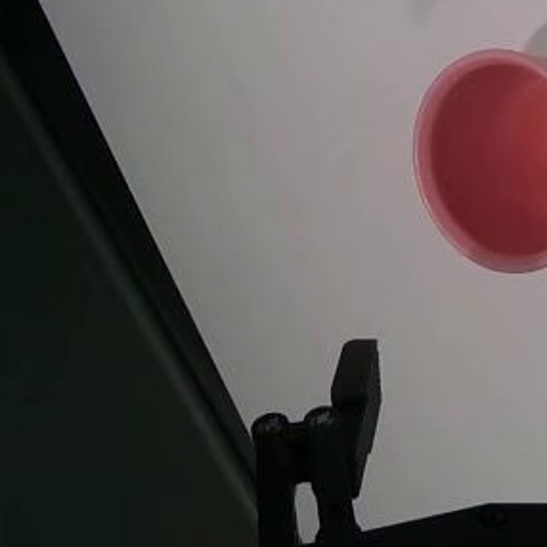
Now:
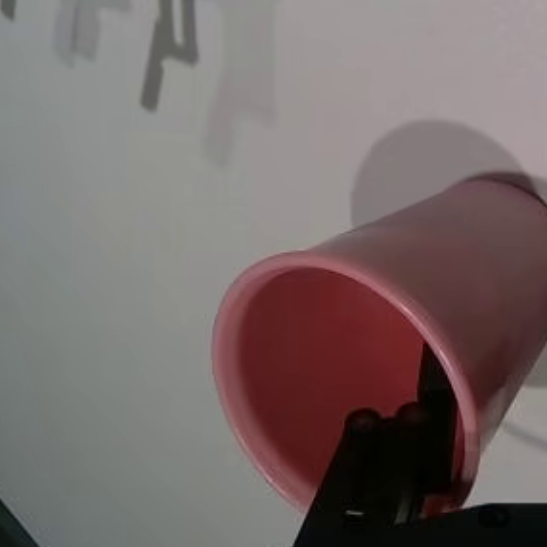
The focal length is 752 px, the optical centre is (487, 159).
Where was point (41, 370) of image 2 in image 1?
[229, 166]
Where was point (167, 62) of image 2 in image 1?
out of view
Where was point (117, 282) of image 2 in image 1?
[311, 103]
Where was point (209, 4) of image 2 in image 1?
out of view
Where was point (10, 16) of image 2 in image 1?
out of view
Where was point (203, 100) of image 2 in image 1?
out of view
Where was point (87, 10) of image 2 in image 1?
out of view
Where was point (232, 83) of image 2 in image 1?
out of view
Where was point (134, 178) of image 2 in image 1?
[347, 21]
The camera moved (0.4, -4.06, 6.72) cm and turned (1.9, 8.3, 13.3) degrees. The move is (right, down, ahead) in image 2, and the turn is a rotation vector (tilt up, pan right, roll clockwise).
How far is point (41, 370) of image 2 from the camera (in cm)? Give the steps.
Same point in image 1: (229, 166)
Lens distortion: too large to triangulate
Depth by eye ≈ 36.6 cm
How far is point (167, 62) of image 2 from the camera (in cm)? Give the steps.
Same point in image 1: out of view, so can't triangulate
Depth by eye ≈ 27.3 cm
